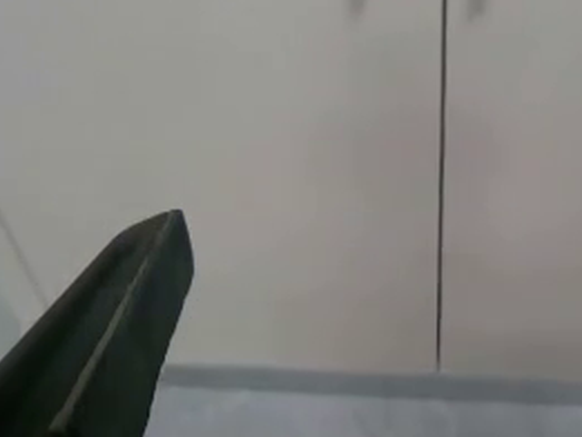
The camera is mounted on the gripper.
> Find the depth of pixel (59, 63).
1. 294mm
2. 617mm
2
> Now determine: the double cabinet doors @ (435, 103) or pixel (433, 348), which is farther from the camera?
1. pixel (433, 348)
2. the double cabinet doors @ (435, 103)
1
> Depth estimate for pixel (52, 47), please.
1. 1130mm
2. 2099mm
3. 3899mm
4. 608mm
4
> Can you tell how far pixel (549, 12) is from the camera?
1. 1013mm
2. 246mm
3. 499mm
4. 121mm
3
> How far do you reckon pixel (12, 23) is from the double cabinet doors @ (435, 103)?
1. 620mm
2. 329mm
2
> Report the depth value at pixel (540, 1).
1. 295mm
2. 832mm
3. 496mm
3
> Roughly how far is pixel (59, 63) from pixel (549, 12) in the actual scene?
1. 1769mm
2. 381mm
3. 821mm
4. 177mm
2
